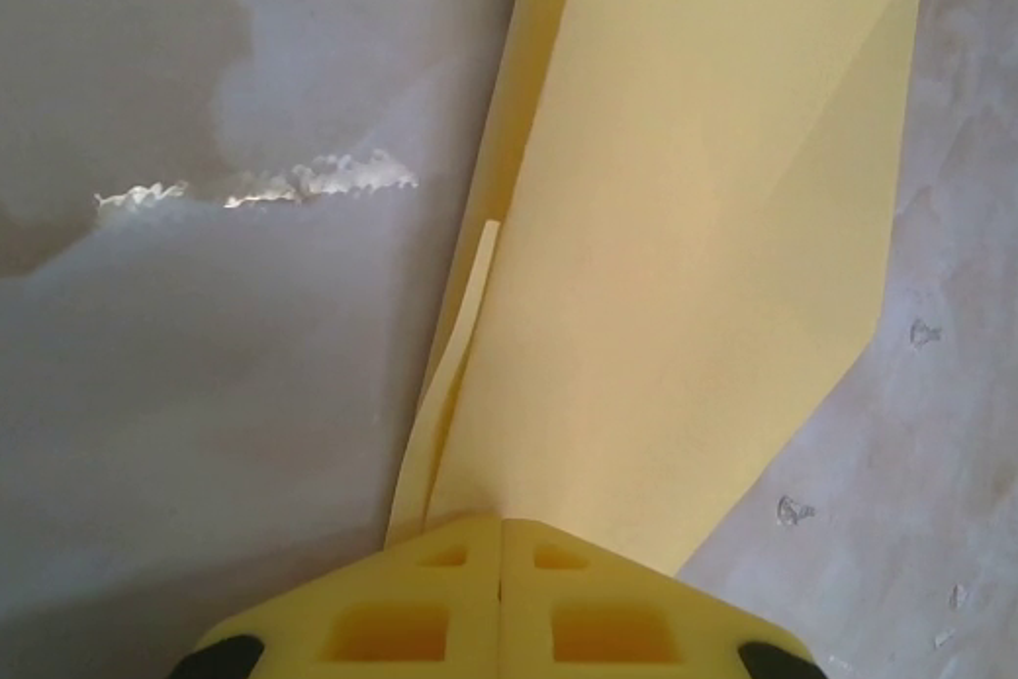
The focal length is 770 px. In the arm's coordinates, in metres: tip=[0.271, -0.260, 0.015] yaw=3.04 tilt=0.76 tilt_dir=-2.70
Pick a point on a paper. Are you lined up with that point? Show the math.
Paper: at (686, 290)
Going straight down, the gripper lands at: (487, 549)
Gap right in the picture ≈ 0.034 m
Gap up in the picture ≈ 0.031 m
Picture right, in the arm's axes = (cos(yaw), sin(yaw)) = (cos(3.04), sin(3.04)) = (-0.995, 0.101)
Picture up, in the arm's axes = (-sin(yaw), cos(yaw)) = (-0.101, -0.995)
Move = gap right × picture right + gap up × picture up = 0.034 × (-0.995, 0.101) + 0.031 × (-0.101, -0.995) = (-0.037, -0.027) m
Goal = tip + move = (0.271, -0.260) + (-0.037, -0.027) = (0.234, -0.287) m
Distance to move = √((-0.037)² + (-0.027)²) = 0.046 m
Lined up (within 0.02 m)? 0.046 ≥ 0.02, so no
